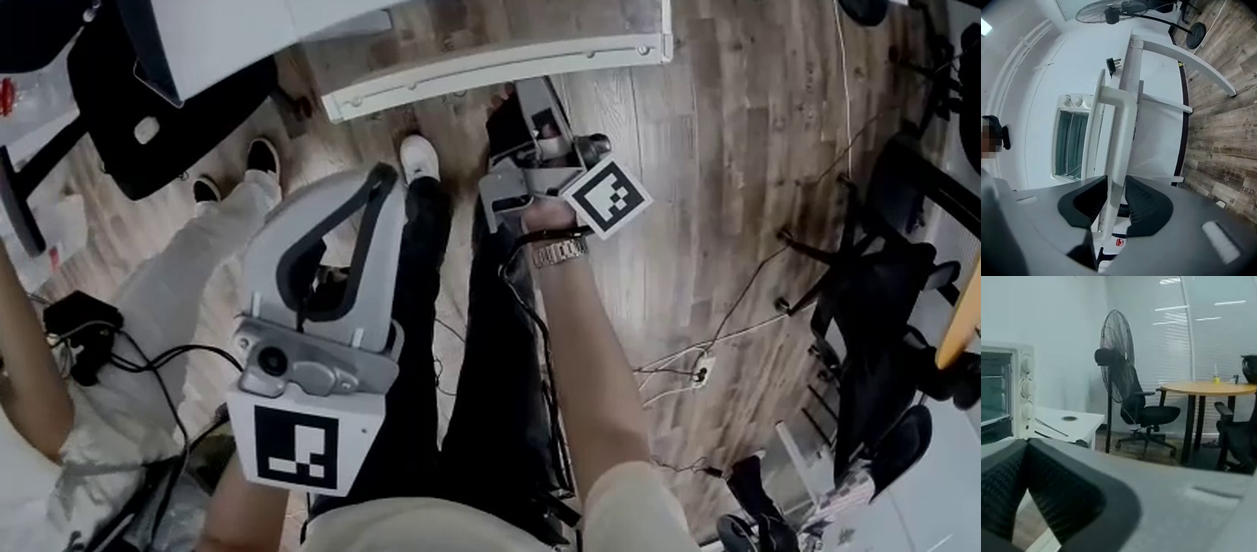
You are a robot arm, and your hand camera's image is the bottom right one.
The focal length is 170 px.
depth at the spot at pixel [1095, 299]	2.41 m
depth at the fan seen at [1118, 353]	1.57 m
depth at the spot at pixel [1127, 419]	2.27 m
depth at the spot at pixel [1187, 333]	2.53 m
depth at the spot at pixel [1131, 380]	1.77 m
